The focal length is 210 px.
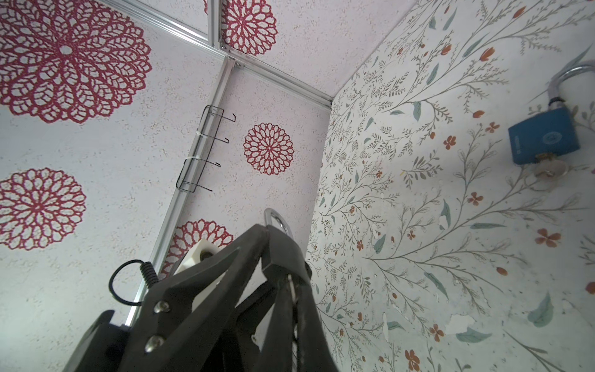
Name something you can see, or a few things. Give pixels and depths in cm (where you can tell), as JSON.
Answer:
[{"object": "black padlock", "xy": [285, 251], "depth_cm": 11.1}, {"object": "thin silver key", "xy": [291, 290]}]

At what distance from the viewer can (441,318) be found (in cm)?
22.3

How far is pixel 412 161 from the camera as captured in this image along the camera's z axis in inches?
12.52

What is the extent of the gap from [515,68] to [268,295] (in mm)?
323

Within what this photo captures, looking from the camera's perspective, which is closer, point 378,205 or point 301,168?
point 378,205

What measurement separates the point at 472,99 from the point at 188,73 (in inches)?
27.75

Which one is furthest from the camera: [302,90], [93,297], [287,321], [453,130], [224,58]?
[302,90]

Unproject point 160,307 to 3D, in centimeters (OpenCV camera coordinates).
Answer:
(-6.9, 6.0, 10.6)

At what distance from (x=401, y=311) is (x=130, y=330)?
0.286 metres

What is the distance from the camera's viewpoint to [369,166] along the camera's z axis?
0.419m

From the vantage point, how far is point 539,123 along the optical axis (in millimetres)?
181

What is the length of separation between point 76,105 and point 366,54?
78.0 cm

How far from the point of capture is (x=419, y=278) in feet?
0.843

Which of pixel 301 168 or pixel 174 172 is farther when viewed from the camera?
pixel 301 168

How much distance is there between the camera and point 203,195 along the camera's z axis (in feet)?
1.949

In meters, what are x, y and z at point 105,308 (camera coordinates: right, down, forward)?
(-0.433, 0.271, 0.473)

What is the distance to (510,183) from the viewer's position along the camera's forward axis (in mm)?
200

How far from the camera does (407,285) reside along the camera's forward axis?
10.61 inches
